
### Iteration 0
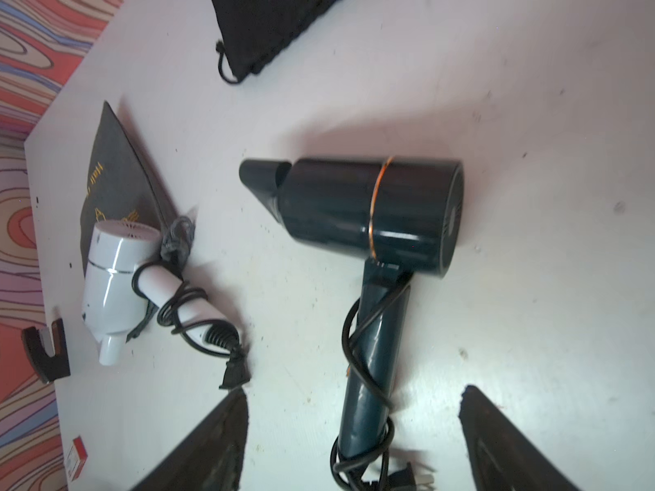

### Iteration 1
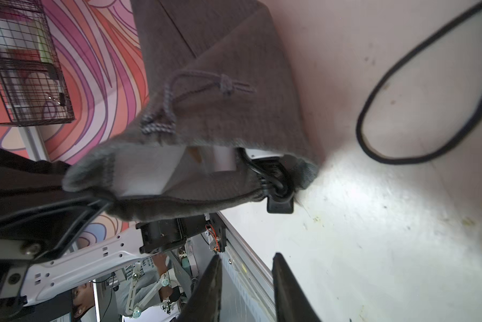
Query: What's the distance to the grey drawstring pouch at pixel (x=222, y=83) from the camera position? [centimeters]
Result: 10.7cm.
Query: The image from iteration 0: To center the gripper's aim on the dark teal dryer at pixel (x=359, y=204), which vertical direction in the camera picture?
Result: Up.
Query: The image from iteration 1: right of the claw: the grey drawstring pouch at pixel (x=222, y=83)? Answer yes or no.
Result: No.
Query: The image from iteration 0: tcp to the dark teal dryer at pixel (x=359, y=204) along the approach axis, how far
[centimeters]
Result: 9.5cm.
